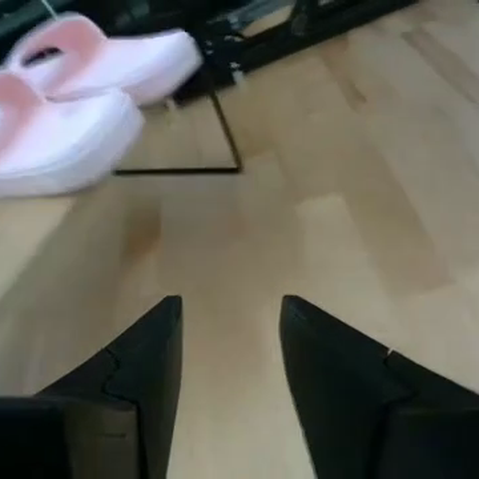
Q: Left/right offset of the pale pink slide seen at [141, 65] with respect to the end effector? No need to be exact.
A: Probably 0.05 metres to the left.
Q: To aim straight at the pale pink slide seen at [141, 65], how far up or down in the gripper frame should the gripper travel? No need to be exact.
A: Just 0.07 metres up.
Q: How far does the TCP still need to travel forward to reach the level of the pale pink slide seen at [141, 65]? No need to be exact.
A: That'd be 0.27 metres.
